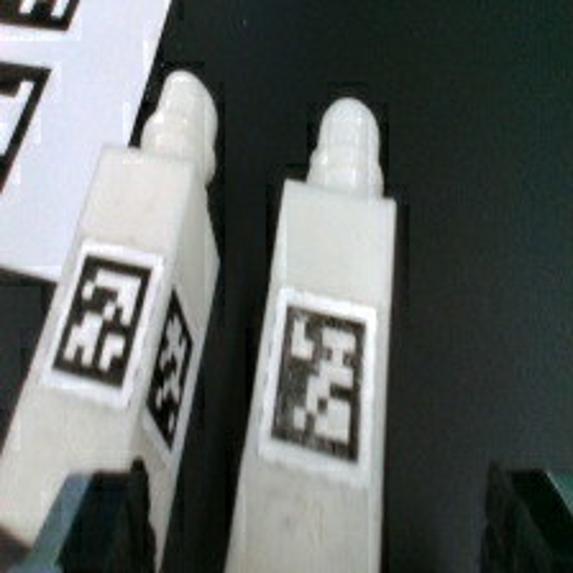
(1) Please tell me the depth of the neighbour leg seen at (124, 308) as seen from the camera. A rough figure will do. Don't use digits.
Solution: One hundred three millimetres.
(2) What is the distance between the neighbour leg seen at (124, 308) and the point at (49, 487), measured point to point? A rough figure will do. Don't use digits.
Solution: Twenty-eight millimetres.
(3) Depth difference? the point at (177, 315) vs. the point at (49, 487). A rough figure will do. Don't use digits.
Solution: Twenty-two millimetres.
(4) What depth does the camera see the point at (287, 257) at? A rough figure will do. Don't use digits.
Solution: One hundred one millimetres.
